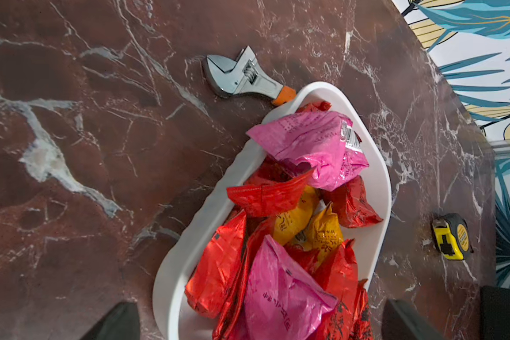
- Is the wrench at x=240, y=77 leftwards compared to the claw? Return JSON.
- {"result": true}
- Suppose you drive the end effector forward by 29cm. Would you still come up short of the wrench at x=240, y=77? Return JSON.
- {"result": false}
